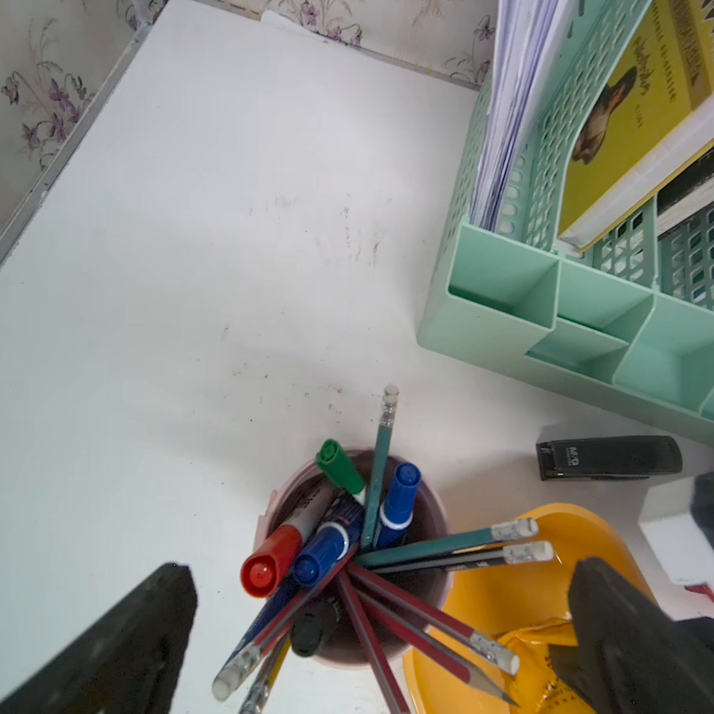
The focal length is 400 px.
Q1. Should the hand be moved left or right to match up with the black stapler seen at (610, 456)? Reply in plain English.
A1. For alignment with the black stapler seen at (610, 456), the direction of travel is right.

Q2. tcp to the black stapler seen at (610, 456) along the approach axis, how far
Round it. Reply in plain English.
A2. The gripper's remaining advance to be level with the black stapler seen at (610, 456) is 19 cm.

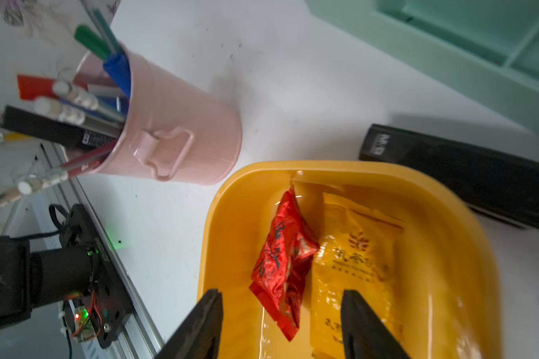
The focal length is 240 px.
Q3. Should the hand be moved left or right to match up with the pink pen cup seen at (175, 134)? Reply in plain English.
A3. For alignment with the pink pen cup seen at (175, 134), the direction of travel is left.

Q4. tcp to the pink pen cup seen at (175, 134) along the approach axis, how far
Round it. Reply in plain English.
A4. The gripper's remaining advance to be level with the pink pen cup seen at (175, 134) is 10 cm.

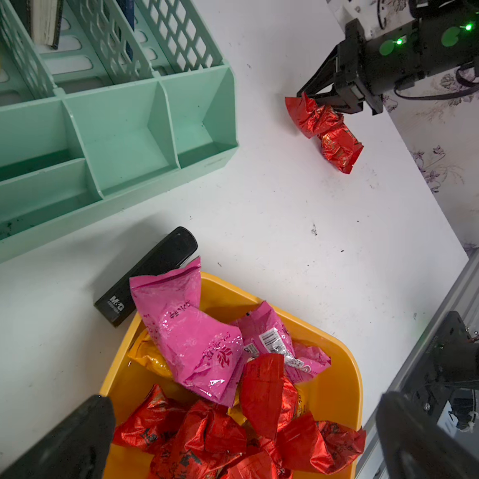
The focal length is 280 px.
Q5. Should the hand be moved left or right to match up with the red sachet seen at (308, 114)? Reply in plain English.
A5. For alignment with the red sachet seen at (308, 114), the direction of travel is right.

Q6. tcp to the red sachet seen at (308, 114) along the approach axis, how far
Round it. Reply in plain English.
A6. The gripper's remaining advance to be level with the red sachet seen at (308, 114) is 38 cm.

